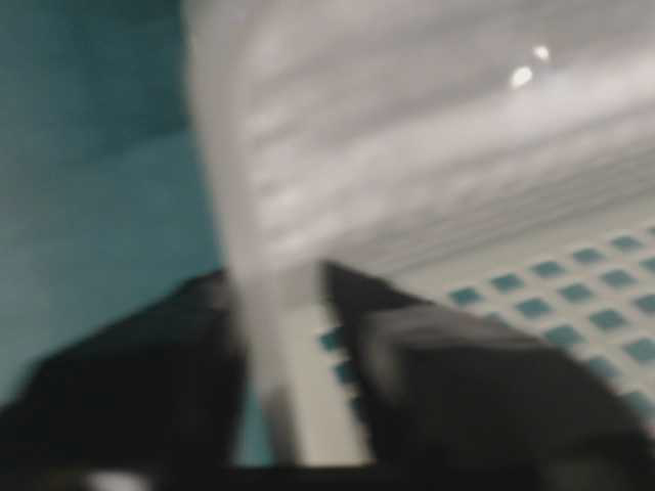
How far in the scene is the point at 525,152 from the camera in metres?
0.214

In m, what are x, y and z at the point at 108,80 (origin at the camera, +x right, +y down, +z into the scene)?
(-0.053, -0.041, 0.167)

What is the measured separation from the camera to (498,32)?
189 mm

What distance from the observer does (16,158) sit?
16.8 centimetres

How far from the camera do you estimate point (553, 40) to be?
0.196 metres

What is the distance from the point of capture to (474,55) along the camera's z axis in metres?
0.191

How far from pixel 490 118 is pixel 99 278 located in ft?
0.421

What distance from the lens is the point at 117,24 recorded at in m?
0.163

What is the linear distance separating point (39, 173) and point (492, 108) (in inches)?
5.26

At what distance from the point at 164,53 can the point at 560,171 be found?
0.443 ft

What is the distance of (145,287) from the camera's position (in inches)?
7.64

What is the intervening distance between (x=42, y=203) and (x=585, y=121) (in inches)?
6.65

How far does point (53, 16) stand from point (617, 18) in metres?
0.162

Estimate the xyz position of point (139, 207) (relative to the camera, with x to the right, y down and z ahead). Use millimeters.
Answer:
(-49, -10, 183)

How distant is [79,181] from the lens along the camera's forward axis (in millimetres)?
175

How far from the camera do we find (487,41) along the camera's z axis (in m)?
0.189

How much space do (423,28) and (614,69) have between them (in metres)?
0.071

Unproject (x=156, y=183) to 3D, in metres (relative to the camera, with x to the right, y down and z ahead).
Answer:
(-0.045, -0.016, 0.182)
